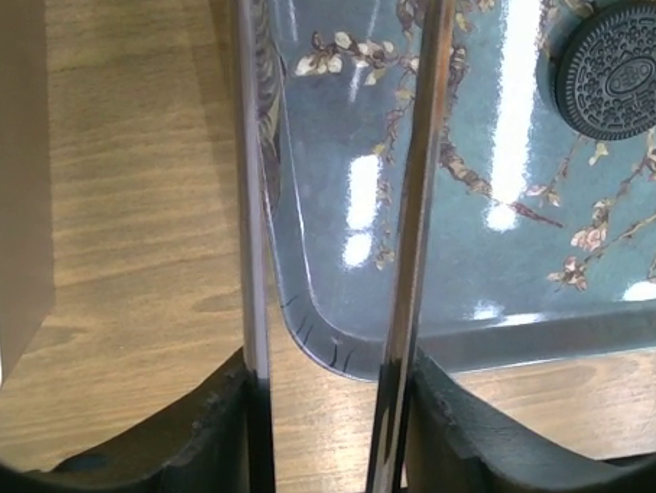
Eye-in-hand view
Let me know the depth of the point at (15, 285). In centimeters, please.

About 19.0 centimeters from the camera.

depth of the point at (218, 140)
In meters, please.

The depth is 0.212 meters.

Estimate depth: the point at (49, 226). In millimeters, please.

It's 220 millimeters away.

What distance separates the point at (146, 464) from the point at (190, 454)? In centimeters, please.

Roughly 0.7 centimeters in a straight line.

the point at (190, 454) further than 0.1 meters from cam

Nope

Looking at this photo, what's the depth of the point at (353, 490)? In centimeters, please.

Somewhere near 30.5 centimeters.

